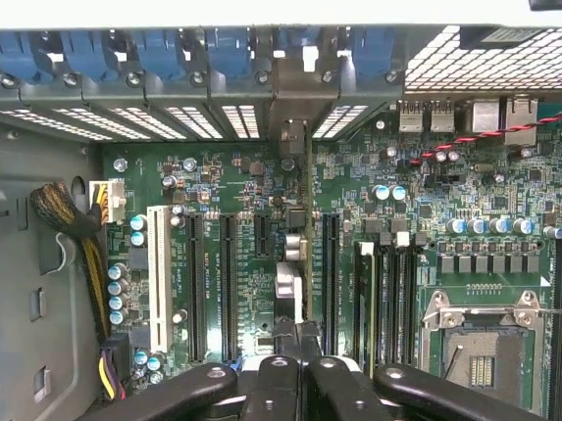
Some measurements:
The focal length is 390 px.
Input: Please determine how far apart the green motherboard located at [255, 182] and the square processor socket located at [480, 344] are. Give it in millimeters.
Output: About 172 mm
Input: From where this photo was taken, how far away is pixel [514, 293], in millimeters?
Output: About 240 mm
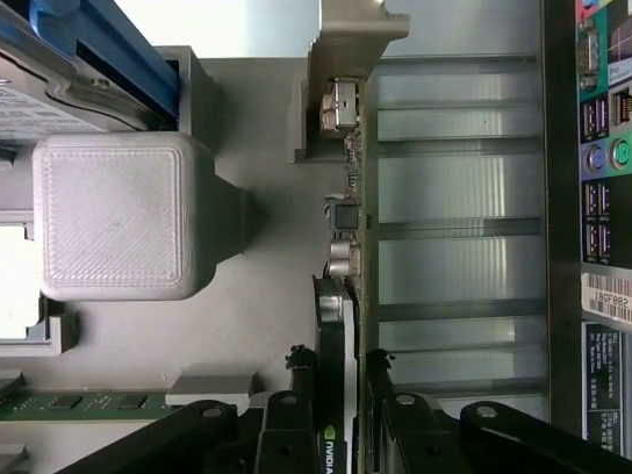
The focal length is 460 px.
Input: Please determine how far apart pixel [279, 316] and pixel [231, 127] are. Give it in millimeters.
Output: About 93 mm
Input: From where this photo was taken, how far away is pixel [287, 64], in millimeters?
Output: About 215 mm
